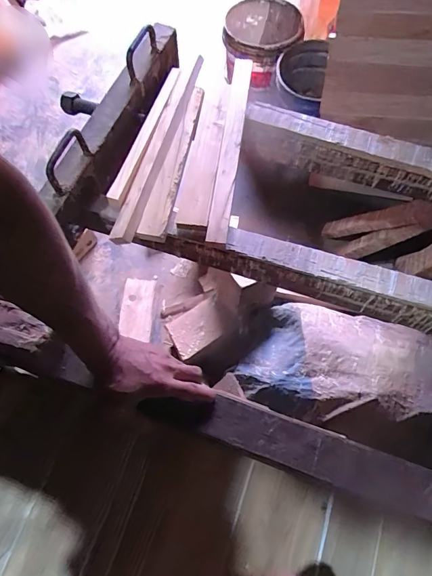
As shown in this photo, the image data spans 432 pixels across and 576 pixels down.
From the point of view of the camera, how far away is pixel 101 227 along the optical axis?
0.845 meters

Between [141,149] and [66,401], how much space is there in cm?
51.1

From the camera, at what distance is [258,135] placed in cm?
90.7

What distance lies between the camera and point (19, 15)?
211.5 centimetres

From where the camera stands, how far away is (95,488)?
0.570 meters

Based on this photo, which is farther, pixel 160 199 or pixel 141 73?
pixel 141 73

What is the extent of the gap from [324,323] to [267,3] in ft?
4.611

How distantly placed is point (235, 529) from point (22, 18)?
260.1cm

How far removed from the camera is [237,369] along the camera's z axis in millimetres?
1178

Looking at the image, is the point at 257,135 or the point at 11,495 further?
the point at 257,135

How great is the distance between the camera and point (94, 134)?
0.785 metres

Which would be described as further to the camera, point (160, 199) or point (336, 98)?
point (336, 98)

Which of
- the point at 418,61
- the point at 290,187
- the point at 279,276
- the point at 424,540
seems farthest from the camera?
the point at 290,187

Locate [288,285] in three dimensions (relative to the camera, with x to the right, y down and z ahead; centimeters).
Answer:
(14.5, -0.5, 78.6)

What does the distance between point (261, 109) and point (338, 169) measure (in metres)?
0.227

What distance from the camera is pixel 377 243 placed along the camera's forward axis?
1.331 metres

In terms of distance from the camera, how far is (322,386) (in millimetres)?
1006

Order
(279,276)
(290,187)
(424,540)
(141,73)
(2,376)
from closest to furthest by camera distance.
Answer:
(424,540) → (2,376) → (279,276) → (141,73) → (290,187)

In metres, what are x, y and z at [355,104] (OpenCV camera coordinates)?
(0.485, -0.635, 1.368)

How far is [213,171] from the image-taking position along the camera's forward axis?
32.40 inches

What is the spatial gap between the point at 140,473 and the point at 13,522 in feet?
0.591

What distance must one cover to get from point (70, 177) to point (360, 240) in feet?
3.294

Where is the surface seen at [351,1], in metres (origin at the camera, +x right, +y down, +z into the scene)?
(0.383, -0.808, 1.113)
